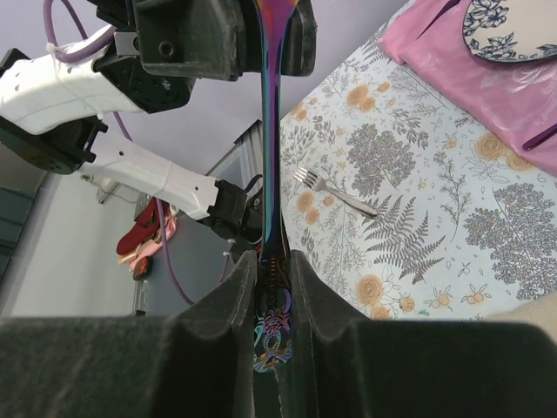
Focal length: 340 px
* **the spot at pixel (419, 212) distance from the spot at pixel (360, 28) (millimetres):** 448
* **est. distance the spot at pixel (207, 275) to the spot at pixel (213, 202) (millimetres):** 254
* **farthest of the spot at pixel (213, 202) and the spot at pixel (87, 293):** spot at pixel (87, 293)
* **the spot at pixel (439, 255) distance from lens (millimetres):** 411
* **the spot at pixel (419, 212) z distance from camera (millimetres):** 452
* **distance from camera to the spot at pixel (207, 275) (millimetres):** 755
